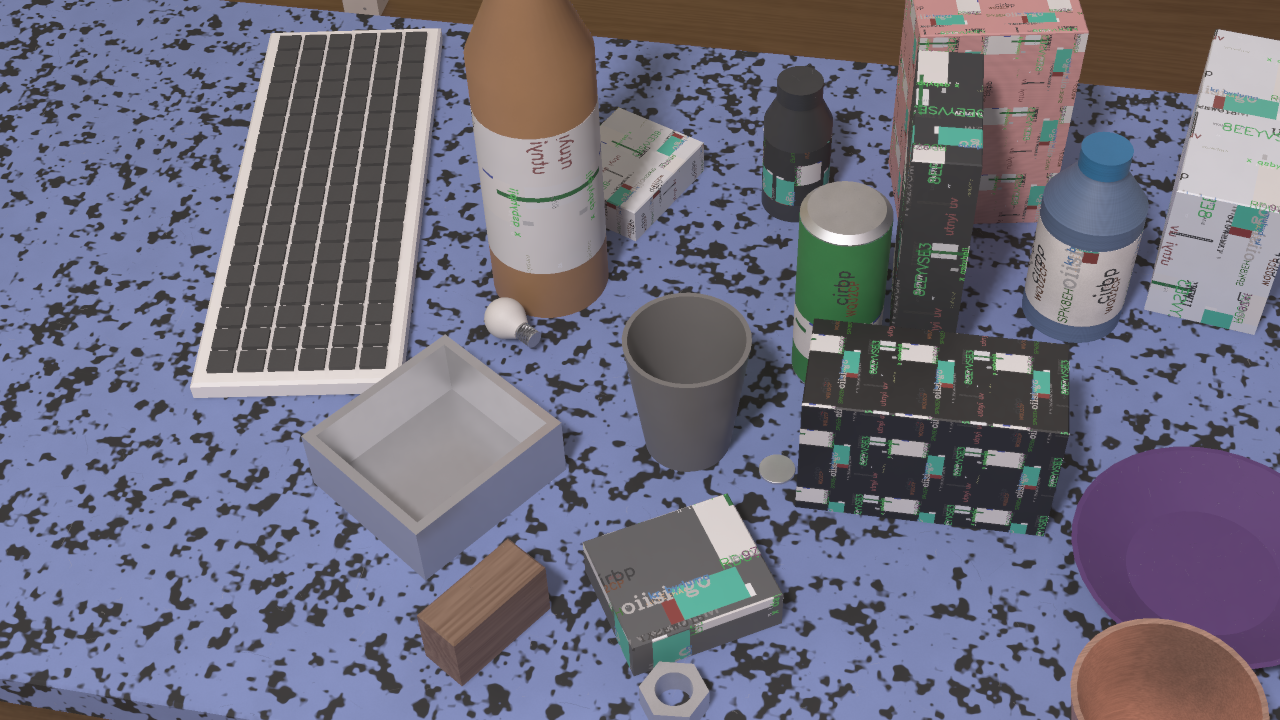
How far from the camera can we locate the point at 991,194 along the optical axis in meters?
1.113

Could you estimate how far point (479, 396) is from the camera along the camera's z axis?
1.019 meters

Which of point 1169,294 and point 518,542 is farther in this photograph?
point 1169,294

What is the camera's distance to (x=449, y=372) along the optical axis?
1032mm

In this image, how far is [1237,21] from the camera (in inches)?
97.75

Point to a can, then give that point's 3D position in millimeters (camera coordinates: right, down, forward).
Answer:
(840, 260), at (113, -56, 946)

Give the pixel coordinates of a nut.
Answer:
(674, 680)

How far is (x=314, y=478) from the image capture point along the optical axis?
3.267ft

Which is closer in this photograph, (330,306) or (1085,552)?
(1085,552)

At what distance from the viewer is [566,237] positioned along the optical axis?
3.404 feet

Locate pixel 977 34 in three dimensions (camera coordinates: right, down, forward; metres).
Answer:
(0.204, -0.197, 1.017)

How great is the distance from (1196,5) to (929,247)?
1746mm

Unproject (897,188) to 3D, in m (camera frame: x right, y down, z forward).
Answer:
(0.174, -0.116, 1.134)

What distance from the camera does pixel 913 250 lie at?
0.969 m

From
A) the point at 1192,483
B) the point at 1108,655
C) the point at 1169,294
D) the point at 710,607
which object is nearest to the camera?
the point at 1108,655

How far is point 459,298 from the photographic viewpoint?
3.611 feet

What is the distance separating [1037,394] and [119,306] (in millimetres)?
593

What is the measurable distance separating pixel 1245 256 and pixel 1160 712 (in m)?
0.305

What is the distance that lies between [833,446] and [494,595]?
0.667 ft
